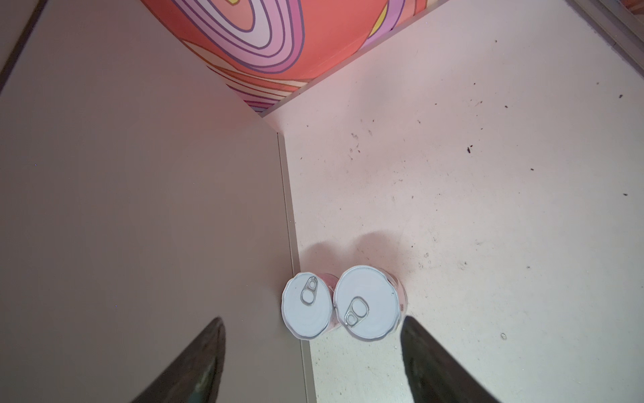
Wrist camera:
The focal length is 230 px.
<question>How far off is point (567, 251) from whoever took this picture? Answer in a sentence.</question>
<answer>Along the camera's viewing axis, point (567, 251) is 0.231 meters out.</answer>
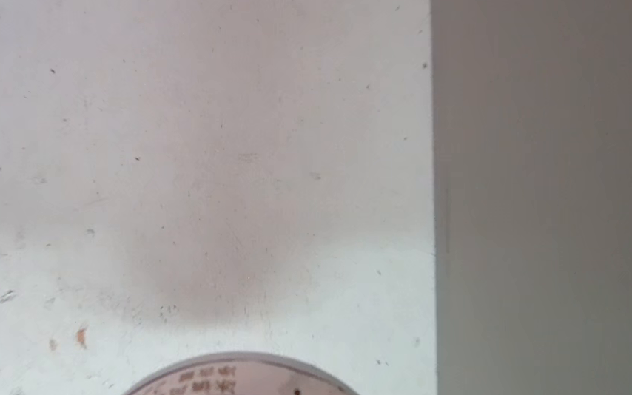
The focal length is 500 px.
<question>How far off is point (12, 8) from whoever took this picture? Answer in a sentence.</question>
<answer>Along the camera's viewing axis, point (12, 8) is 0.194 meters out.</answer>
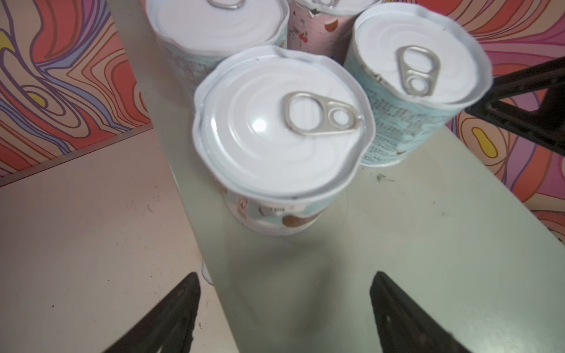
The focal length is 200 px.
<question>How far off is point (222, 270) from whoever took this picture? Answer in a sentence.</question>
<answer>Along the camera's viewing axis, point (222, 270) is 0.112 meters out.</answer>
